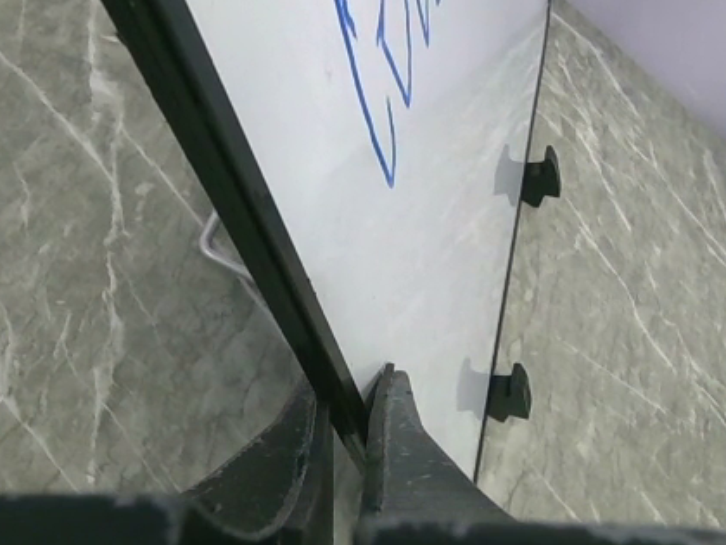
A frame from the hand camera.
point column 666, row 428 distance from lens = 392 mm
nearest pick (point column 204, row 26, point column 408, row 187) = Point column 204, row 26
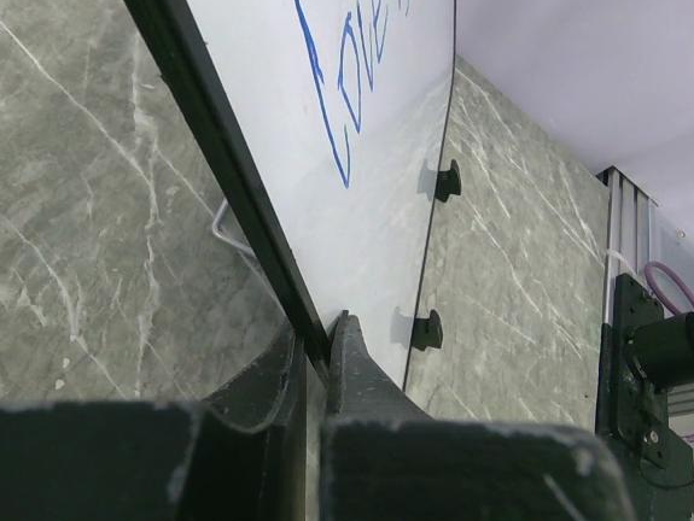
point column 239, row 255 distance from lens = 305 mm
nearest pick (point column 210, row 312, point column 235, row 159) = Point column 235, row 159
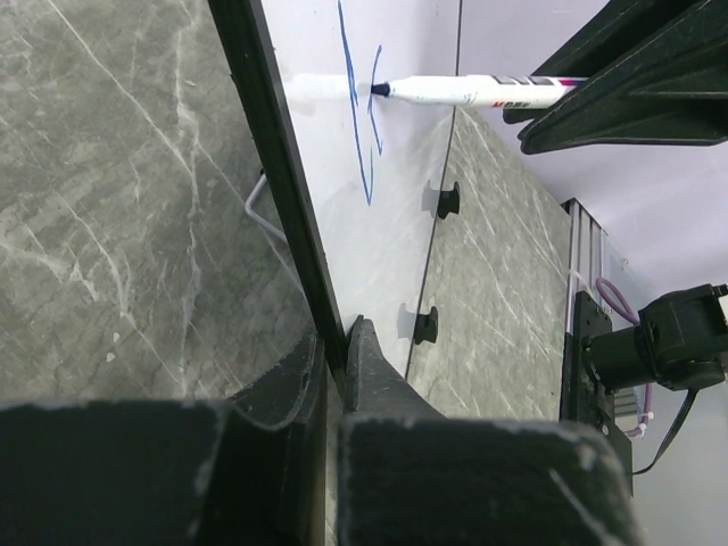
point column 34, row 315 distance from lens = 210 mm
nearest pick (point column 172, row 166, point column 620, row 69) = Point column 620, row 69
